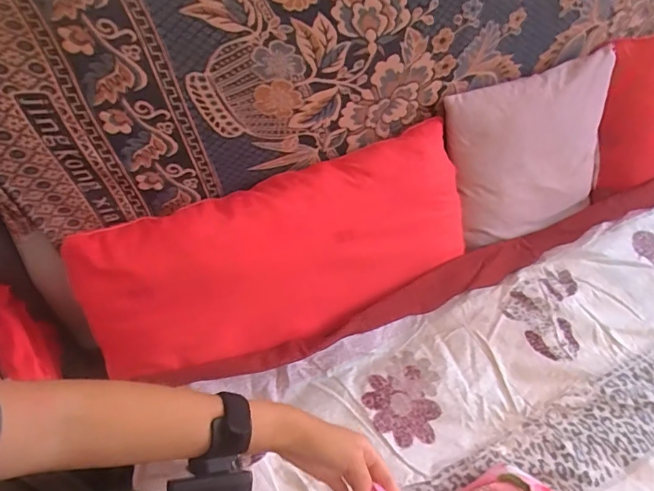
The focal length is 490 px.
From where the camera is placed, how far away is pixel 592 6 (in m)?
0.974

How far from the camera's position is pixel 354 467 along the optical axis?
0.447 m

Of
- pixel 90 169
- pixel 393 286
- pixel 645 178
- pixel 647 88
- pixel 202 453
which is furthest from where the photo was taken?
pixel 645 178

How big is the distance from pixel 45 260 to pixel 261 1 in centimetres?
50.4

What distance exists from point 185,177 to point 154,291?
0.615 ft

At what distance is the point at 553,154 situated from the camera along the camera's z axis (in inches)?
40.87

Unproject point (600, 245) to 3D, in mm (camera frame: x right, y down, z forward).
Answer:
(598, 1, 1060)

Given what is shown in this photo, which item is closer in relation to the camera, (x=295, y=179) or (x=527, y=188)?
(x=295, y=179)

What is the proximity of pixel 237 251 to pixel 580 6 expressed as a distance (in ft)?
2.727

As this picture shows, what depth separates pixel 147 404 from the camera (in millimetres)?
372

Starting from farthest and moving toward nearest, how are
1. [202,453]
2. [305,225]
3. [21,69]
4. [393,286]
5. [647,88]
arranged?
[647,88] → [393,286] → [305,225] → [21,69] → [202,453]

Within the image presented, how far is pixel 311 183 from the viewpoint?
0.837 meters

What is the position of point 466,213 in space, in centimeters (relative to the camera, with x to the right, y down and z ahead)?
(30.5, -7.0, 106.4)

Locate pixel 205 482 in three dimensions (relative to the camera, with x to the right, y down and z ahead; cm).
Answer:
(-10.3, 20.1, 41.5)

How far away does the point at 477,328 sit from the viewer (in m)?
0.959

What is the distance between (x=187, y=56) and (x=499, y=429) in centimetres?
78.5

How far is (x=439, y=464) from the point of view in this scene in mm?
818

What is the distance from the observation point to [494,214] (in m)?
1.070

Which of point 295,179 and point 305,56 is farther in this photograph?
point 295,179

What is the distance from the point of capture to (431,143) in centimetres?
92.1

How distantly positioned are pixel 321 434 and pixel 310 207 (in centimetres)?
44.1

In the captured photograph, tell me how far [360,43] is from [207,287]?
45.7 cm

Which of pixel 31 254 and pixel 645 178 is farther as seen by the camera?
pixel 645 178
